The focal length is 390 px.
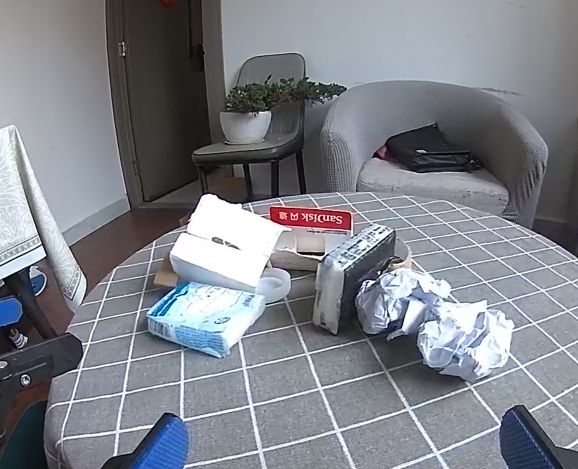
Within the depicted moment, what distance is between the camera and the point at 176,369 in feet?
0.762

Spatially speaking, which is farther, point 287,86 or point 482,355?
point 287,86

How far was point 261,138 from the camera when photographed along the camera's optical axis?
5.422 ft

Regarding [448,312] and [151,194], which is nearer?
[448,312]

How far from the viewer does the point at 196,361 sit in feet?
0.782

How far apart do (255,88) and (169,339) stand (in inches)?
53.81

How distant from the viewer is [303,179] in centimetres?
185.2

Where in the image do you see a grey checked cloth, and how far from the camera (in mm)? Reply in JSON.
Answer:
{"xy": [345, 429], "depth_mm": 176}

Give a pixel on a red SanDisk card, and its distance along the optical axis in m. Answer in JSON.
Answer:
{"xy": [310, 218], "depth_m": 0.345}

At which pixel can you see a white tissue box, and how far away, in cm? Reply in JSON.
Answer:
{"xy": [225, 250], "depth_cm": 29.7}

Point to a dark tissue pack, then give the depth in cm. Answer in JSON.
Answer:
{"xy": [354, 275], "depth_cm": 23.5}

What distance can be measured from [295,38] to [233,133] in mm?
572

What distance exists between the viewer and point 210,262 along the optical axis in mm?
291

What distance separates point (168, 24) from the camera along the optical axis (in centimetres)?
245.8

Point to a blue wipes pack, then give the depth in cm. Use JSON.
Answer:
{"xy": [206, 317], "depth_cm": 25.4}

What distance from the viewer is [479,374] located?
174 mm

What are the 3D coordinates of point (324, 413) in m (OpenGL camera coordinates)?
(0.017, -0.094, -0.188)

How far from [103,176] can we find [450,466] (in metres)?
2.566

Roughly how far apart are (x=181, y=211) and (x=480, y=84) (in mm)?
1790

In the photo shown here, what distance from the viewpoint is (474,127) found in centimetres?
133.1

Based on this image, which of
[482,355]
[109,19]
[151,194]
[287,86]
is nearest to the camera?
[482,355]

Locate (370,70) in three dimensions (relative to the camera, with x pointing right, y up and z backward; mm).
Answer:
(343, 756, -1618)
